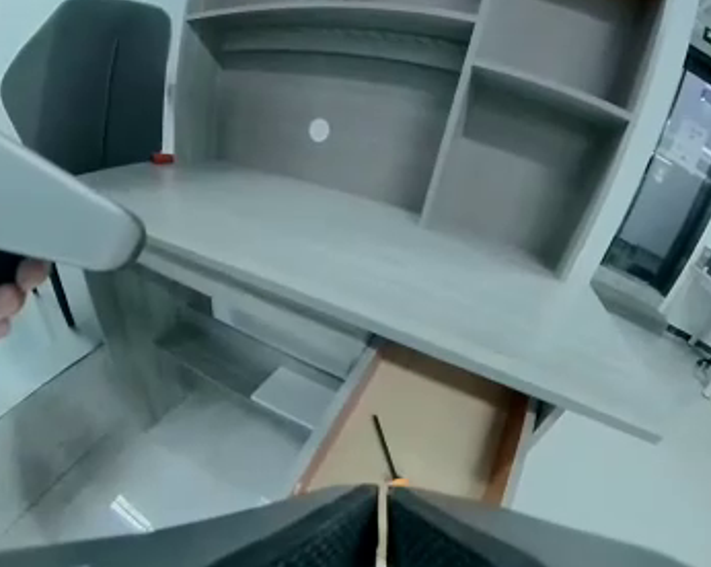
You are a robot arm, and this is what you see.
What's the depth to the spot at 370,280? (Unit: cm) 31.2 centimetres.
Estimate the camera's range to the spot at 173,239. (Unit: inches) 12.9 inches.
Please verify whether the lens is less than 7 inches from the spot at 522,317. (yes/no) No.
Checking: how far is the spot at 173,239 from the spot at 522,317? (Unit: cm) 39.1 centimetres.
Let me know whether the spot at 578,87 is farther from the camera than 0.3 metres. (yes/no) Yes.
